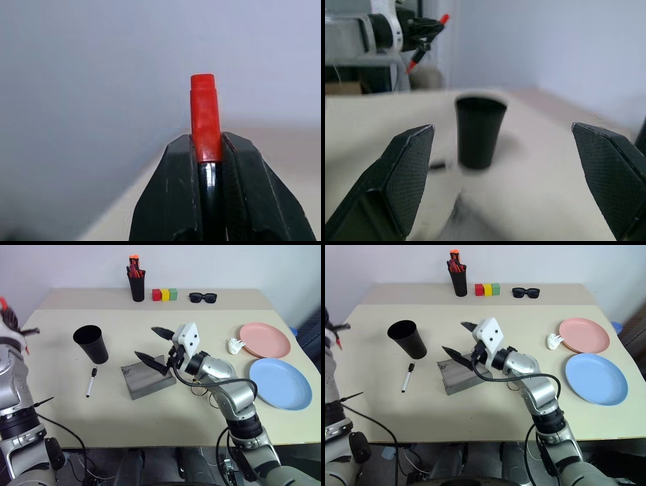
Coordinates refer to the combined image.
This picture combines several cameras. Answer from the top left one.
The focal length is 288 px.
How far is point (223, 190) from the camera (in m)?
0.084
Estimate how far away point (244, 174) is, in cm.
6.9
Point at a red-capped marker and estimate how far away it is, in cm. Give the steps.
Pixel: (201, 117)
Endpoints: (191, 119), (219, 117)
Size in pixels = sqrt((219 - 191)**2 + (119 - 117)**2) = 28 px
Real size ~ 1.0 cm
Distance = focal length * real size / size in pixels = 288 * 1.0 / 28 = 10.3 cm
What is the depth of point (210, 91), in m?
0.107
